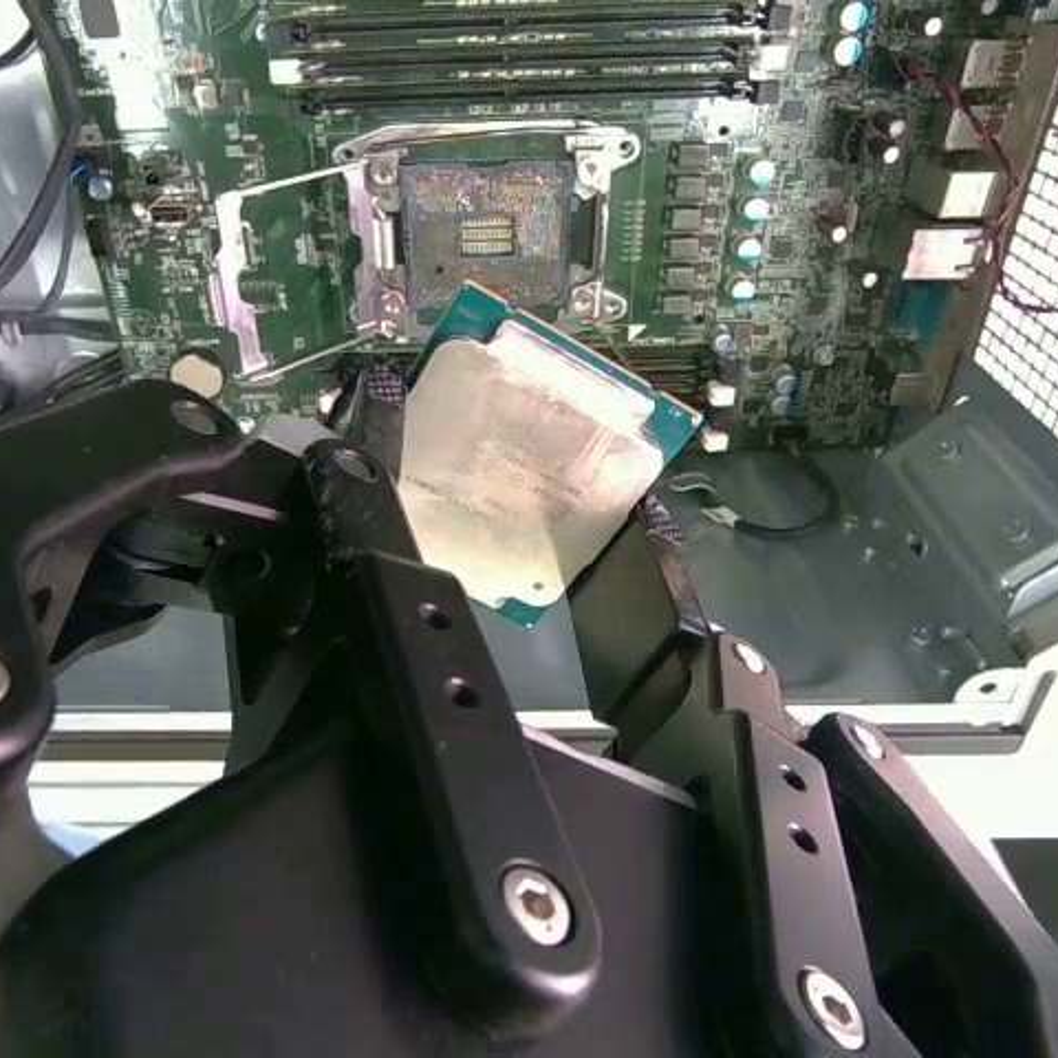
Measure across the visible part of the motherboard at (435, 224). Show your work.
Actual size ≈ 30.1 cm
Edge pixels: (87, 224), (984, 224)
Size in the image = 984 - 87 = 897 px
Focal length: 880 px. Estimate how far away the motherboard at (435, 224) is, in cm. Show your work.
Depth = focal length * actual size / size in the image = 880 * 30.1 / 897 = 29.5 cm
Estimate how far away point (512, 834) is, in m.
0.066
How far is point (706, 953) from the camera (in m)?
0.074
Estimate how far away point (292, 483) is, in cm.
11.4
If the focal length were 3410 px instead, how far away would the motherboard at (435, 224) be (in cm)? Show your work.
Depth = focal length * actual size / size in the image = 3410 * 30.1 / 897 = 114.4 cm
